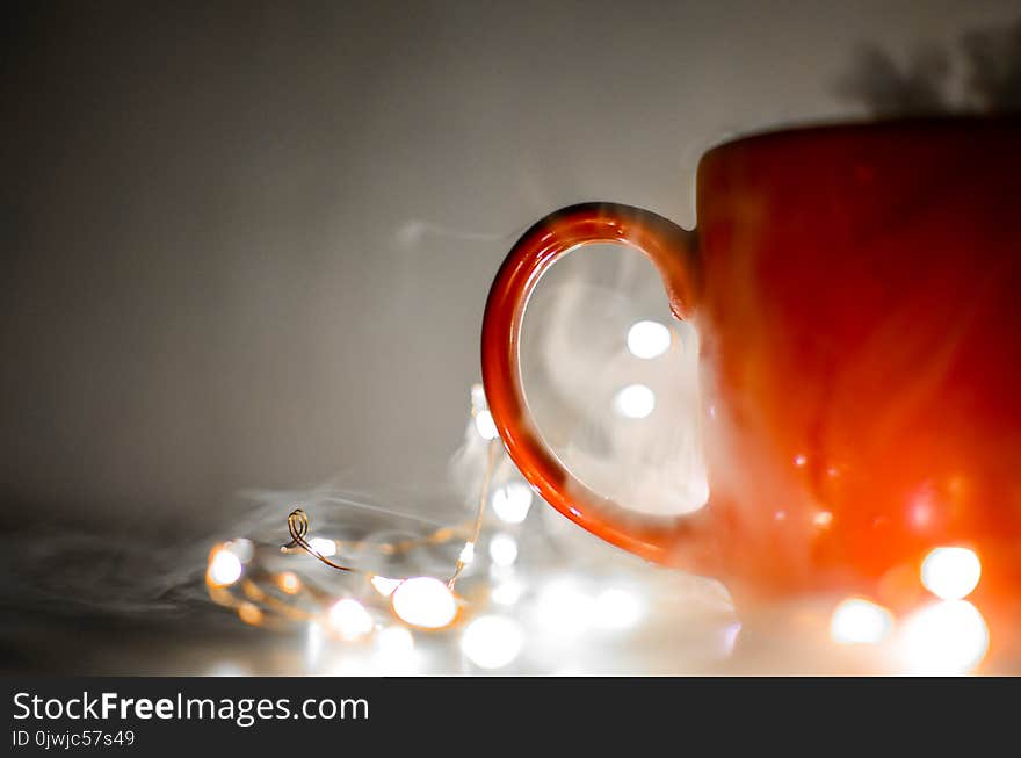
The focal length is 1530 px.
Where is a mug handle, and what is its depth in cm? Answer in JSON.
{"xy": [509, 388], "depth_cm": 31.1}
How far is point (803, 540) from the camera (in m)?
0.29
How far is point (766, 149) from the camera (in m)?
0.29
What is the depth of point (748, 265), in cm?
29.4
